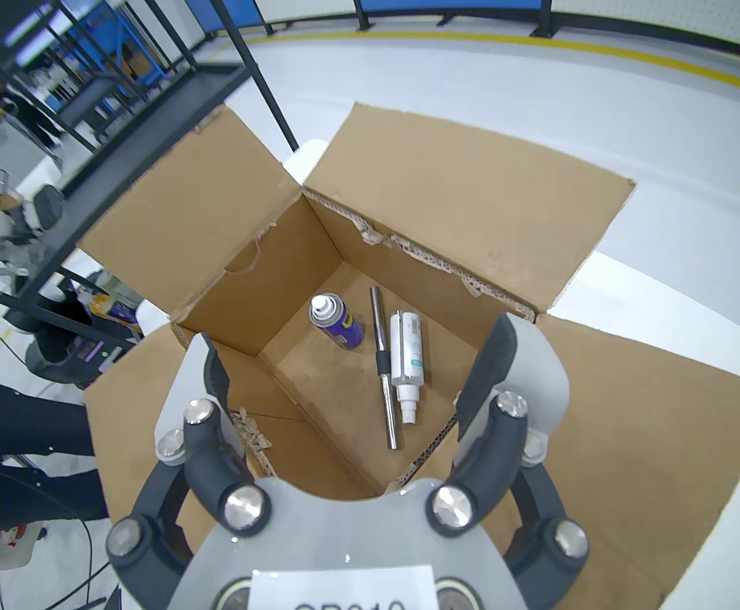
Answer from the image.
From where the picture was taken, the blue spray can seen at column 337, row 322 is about 32.3 cm away.
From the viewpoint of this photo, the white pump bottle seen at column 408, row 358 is 33.4 cm away.
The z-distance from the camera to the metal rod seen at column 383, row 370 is 35.7 cm.
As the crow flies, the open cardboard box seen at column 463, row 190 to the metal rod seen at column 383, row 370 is 22.7 cm.
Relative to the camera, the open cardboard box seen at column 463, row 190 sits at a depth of 24.9 cm.
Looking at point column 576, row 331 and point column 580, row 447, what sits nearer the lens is point column 580, row 447.
